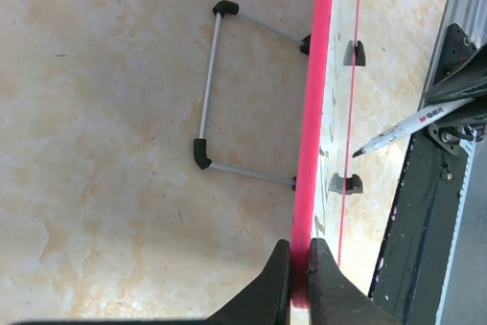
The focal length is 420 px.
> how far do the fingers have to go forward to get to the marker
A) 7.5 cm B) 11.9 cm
B
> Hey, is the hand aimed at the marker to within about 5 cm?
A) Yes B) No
B
